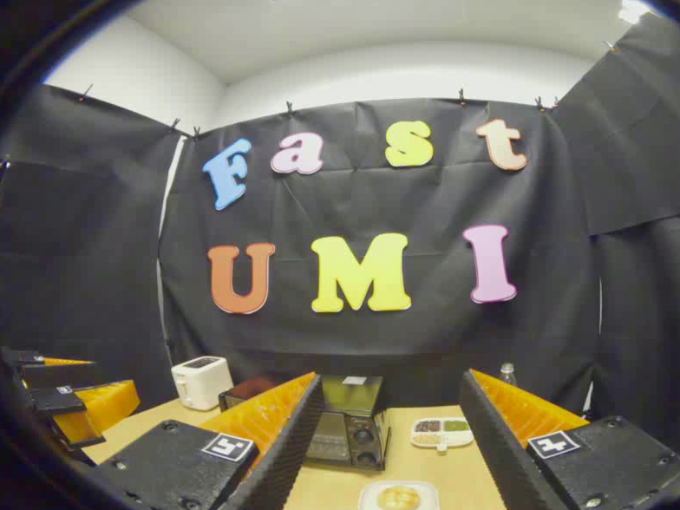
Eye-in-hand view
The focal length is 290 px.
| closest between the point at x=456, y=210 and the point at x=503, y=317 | the point at x=503, y=317 |
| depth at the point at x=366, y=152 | 110cm |
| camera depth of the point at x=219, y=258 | 111cm |
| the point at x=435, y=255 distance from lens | 95cm |
